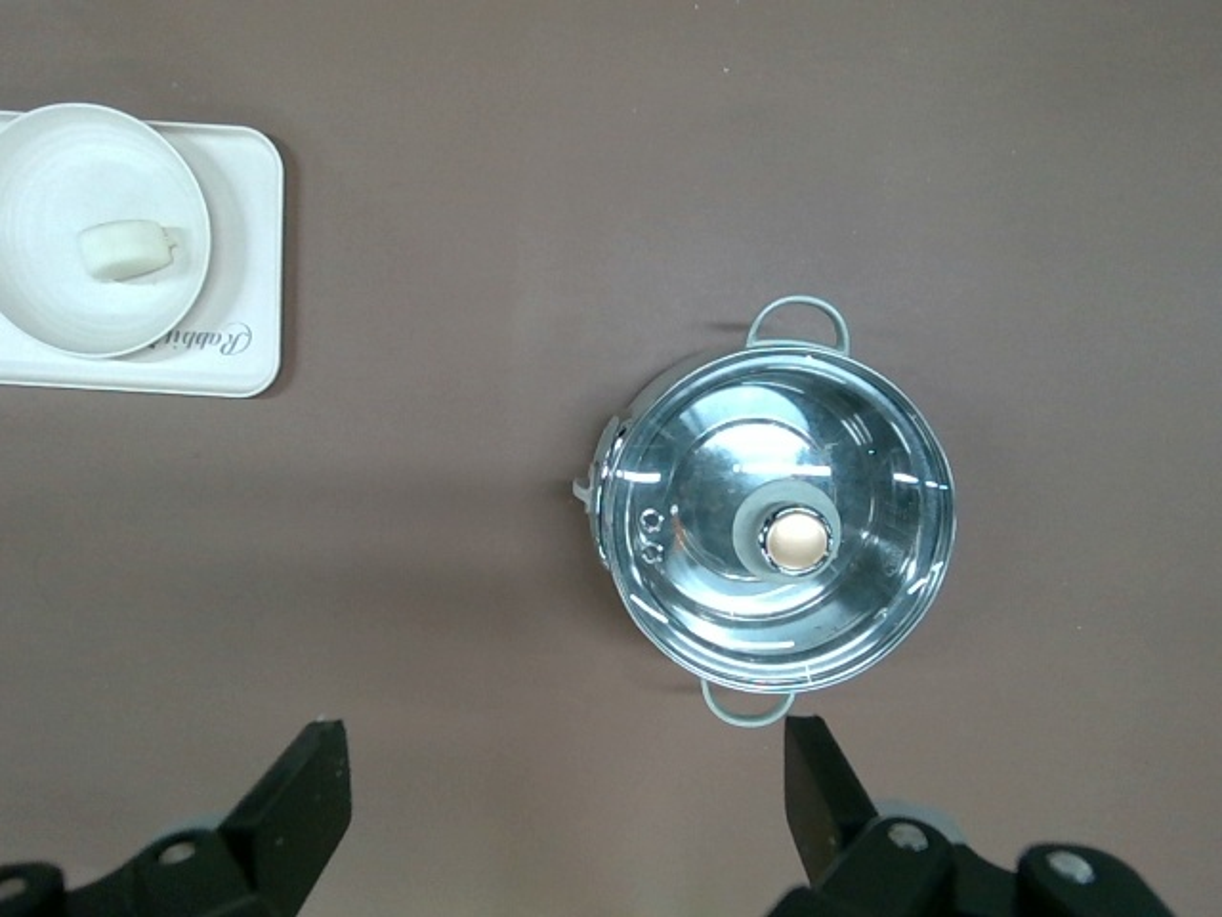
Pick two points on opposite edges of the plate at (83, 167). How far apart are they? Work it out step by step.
Actual span ≈ 20.0 cm
Edge pixels: (105, 107), (105, 356)
Span in pixels = 356 - 107 = 249 px
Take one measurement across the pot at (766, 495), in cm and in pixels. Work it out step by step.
Actual span ≈ 24.1 cm
Edge pixels: (628, 612), (921, 417)
Span in pixels = sqrt((921 - 628)^2 + (612 - 417)^2) = 352 px
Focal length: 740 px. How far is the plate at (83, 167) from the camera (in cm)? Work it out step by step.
Distance from the camera = focal length * actual span / span in pixels = 740 * 20.0 / 249 = 59.4 cm
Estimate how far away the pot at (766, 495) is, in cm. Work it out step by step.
Distance from the camera = focal length * actual span / span in pixels = 740 * 24.1 / 352 = 50.7 cm
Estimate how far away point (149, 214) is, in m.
0.609
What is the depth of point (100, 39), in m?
0.599
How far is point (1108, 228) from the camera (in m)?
0.614
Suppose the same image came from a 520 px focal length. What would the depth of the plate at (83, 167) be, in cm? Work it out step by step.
Distance from the camera = focal length * actual span / span in pixels = 520 * 20.0 / 249 = 41.8 cm
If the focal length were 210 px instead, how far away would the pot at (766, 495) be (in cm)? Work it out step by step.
Distance from the camera = focal length * actual span / span in pixels = 210 * 24.1 / 352 = 14.4 cm
